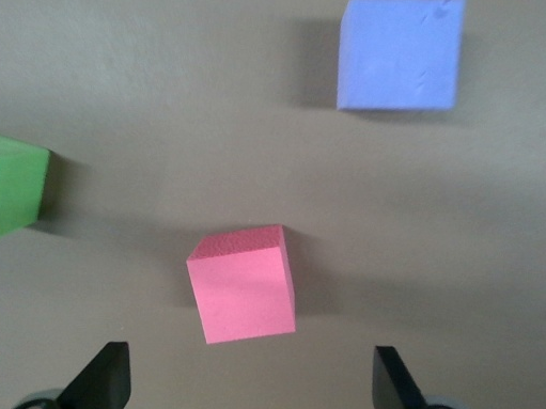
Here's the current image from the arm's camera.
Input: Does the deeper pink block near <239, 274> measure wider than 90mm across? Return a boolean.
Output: False
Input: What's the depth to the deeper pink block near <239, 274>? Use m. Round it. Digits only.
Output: 0.27
